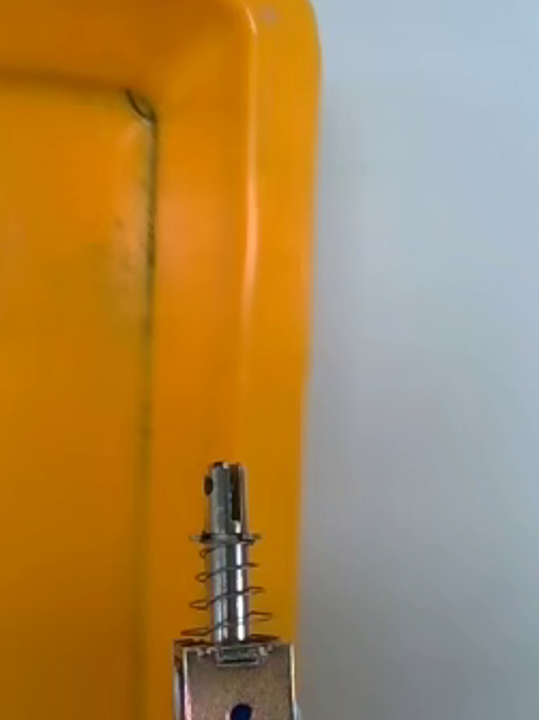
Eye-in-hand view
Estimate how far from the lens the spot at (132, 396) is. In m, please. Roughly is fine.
The spot at (132, 396) lies at roughly 0.24m from the camera.

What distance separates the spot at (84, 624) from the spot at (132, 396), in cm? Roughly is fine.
The spot at (132, 396) lies at a distance from the spot at (84, 624) of about 7cm.

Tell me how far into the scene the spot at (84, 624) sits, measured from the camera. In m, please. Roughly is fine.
Along the camera's viewing axis, the spot at (84, 624) is 0.24m out.

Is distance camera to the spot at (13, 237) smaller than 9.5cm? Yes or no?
No

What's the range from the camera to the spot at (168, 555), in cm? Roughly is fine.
The camera sees the spot at (168, 555) at a depth of 23cm.

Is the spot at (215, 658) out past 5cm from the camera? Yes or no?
Yes

